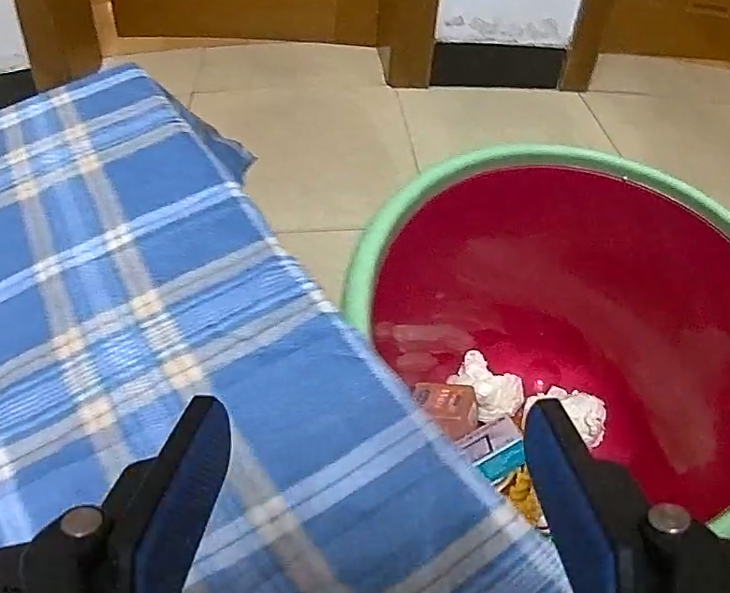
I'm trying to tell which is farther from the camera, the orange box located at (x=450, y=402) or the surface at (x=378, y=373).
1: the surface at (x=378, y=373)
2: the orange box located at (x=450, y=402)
2: the orange box located at (x=450, y=402)
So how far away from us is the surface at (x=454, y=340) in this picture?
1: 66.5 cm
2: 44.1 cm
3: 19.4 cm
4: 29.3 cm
2: 44.1 cm
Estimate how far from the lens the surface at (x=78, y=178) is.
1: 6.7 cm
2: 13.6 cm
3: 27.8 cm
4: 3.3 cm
3: 27.8 cm
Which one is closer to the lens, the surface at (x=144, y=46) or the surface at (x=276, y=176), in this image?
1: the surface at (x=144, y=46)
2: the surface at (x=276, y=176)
2: the surface at (x=276, y=176)
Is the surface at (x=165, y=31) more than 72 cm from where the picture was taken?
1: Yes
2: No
1: Yes
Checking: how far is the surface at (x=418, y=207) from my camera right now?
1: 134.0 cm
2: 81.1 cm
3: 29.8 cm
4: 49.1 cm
3: 29.8 cm
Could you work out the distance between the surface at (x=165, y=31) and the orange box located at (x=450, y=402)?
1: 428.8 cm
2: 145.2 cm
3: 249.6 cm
2: 145.2 cm
